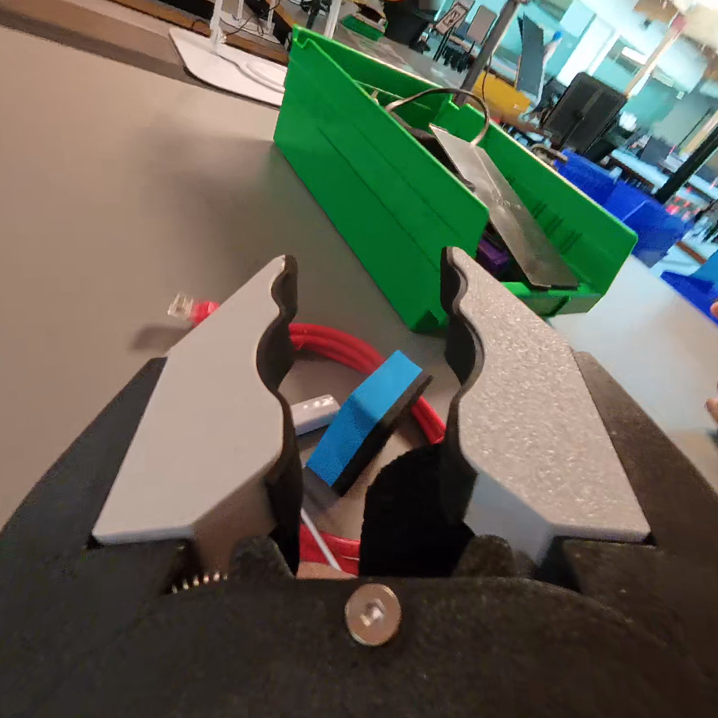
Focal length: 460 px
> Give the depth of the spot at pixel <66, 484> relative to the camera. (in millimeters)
73 mm from the camera.
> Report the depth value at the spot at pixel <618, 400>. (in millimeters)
The spot at pixel <618, 400> sits about 81 mm away.
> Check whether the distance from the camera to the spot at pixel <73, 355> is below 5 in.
No
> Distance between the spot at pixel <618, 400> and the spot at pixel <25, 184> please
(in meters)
About 0.303 m.
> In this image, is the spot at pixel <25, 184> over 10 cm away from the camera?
Yes
